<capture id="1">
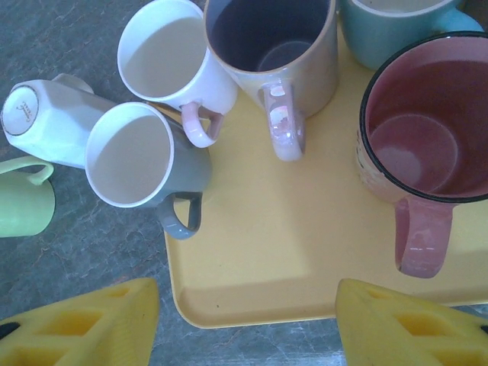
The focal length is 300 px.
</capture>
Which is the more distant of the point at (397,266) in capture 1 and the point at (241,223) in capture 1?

The point at (241,223) in capture 1

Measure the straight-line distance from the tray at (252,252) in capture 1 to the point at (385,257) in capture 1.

About 0.120 meters

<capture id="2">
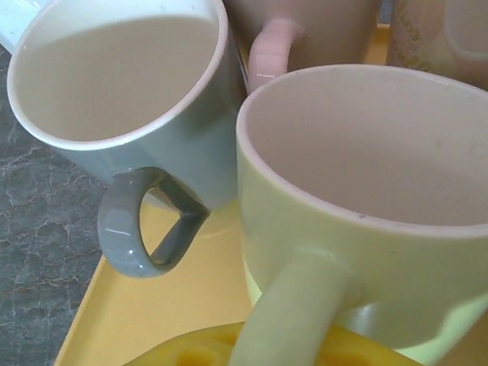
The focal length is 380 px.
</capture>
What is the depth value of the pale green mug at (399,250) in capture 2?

About 0.068 meters

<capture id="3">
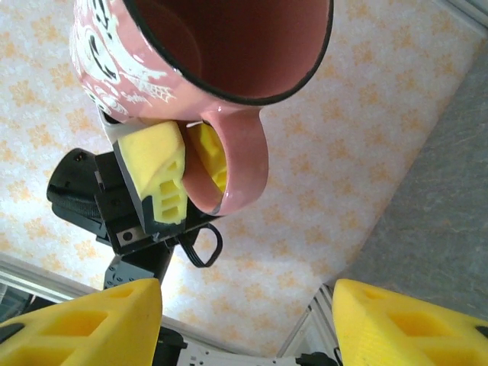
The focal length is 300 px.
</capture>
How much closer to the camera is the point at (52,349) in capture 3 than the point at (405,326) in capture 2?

0.025 meters

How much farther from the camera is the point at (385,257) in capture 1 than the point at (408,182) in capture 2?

0.130 meters

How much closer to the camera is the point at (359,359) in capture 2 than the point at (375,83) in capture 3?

0.619 meters

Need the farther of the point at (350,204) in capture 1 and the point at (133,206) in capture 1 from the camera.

The point at (350,204) in capture 1

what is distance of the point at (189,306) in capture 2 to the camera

About 0.195 meters

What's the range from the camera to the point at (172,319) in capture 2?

About 0.195 meters

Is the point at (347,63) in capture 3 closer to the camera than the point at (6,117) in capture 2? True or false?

False

